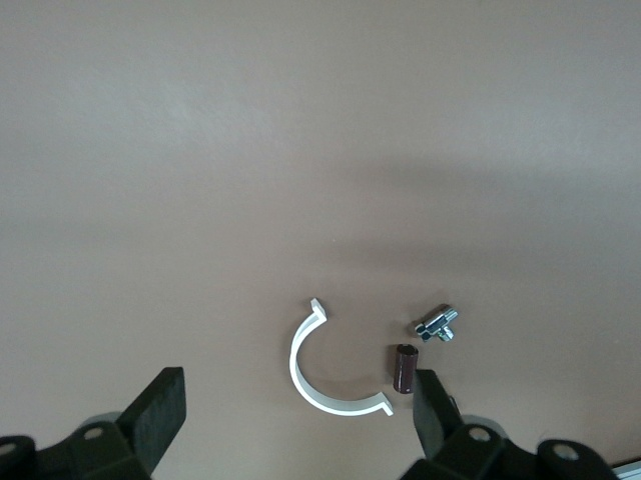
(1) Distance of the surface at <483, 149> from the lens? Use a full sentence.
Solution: The distance from the camera to the surface at <483, 149> is 47.5cm.
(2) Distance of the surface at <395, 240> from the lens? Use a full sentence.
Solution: The distance from the camera to the surface at <395, 240> is 50.2cm.
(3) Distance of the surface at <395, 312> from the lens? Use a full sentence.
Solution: The distance from the camera to the surface at <395, 312> is 52.7cm.
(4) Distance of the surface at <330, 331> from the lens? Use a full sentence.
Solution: The distance from the camera to the surface at <330, 331> is 53.2cm.
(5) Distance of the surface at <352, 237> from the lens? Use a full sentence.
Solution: The distance from the camera to the surface at <352, 237> is 50.0cm.
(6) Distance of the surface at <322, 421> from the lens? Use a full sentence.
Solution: The distance from the camera to the surface at <322, 421> is 56.9cm.
